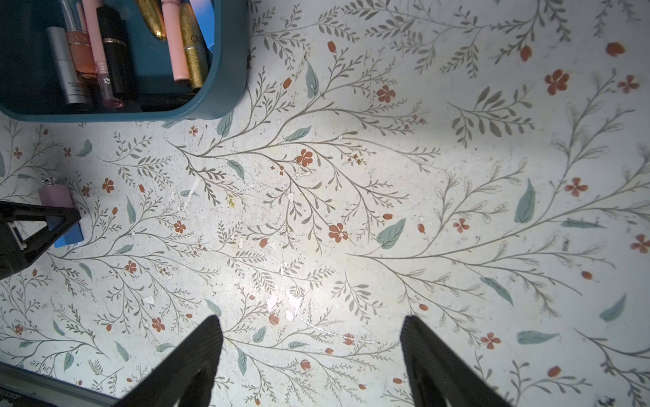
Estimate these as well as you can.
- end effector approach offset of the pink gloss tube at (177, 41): 18.9 cm
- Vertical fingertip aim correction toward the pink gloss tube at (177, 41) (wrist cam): up
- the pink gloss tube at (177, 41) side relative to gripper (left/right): left
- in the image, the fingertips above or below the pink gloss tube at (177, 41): below
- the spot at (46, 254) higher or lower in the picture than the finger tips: higher
